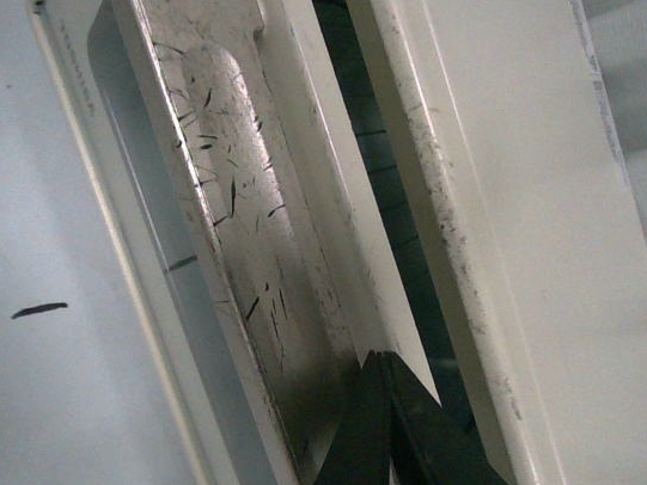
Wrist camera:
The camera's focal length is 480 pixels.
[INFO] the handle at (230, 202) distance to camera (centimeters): 9
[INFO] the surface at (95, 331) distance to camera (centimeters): 24
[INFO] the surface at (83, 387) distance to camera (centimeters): 23
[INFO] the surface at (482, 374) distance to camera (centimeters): 11
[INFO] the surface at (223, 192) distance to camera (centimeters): 9
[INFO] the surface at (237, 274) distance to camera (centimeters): 9
